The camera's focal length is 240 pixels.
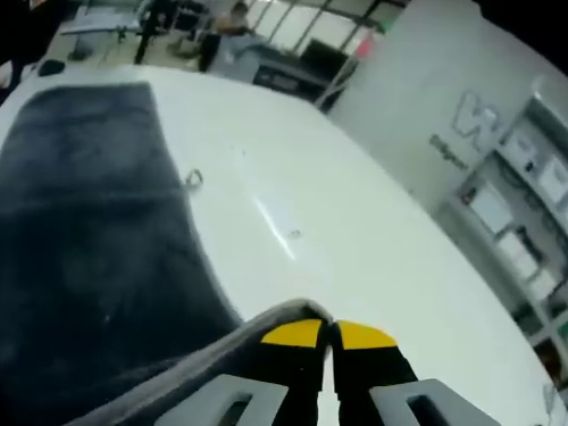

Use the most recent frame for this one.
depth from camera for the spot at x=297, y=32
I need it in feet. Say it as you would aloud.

twelve feet

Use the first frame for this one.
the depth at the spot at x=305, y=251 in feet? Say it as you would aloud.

one foot

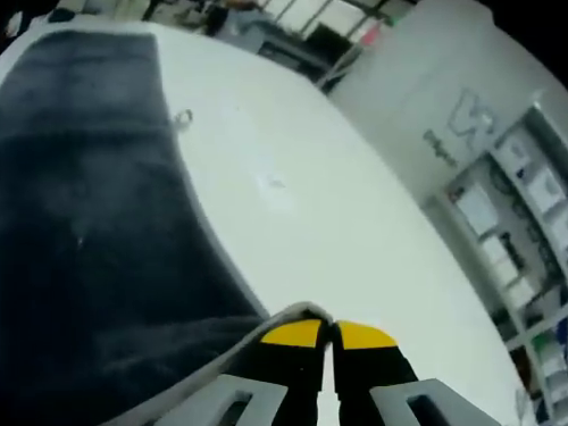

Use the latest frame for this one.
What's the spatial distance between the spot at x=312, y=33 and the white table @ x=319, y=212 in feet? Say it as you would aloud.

thirteen feet

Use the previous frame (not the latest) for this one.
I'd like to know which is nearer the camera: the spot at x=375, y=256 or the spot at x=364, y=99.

the spot at x=375, y=256

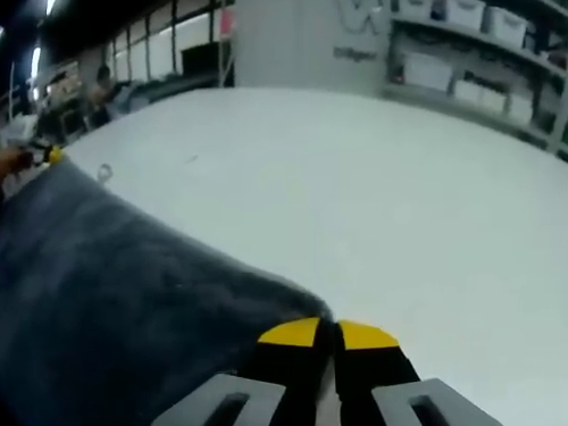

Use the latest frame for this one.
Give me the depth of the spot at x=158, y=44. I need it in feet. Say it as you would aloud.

eleven feet

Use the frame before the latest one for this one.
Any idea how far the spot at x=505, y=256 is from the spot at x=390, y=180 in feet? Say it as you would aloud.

five feet

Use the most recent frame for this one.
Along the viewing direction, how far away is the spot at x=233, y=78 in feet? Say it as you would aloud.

eight feet

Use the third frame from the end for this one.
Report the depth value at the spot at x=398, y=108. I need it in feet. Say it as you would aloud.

seven feet

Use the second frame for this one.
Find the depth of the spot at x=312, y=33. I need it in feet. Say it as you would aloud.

ten feet

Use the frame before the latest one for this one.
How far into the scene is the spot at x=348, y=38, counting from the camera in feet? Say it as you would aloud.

ten feet

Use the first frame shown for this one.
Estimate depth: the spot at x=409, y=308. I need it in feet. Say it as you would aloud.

one foot

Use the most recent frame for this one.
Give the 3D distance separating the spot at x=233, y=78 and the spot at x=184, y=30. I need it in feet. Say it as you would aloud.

seven feet

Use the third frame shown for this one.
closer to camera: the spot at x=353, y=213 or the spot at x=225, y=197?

the spot at x=353, y=213

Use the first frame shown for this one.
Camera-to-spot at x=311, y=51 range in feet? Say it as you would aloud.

eleven feet

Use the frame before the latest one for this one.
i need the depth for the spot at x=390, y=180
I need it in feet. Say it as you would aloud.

two feet

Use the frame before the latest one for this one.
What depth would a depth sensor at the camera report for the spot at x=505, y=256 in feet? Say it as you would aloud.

four feet

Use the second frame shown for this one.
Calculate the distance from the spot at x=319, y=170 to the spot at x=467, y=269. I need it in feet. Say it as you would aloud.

seven feet

